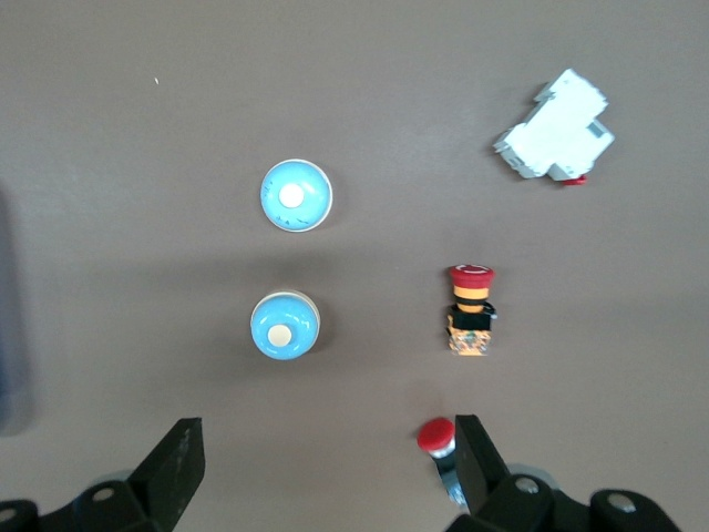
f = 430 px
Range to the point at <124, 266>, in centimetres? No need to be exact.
40 cm.
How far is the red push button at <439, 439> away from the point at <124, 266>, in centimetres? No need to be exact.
34 cm.
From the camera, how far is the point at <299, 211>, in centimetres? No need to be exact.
35 cm.
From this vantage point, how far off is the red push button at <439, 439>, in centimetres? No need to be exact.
39 cm.
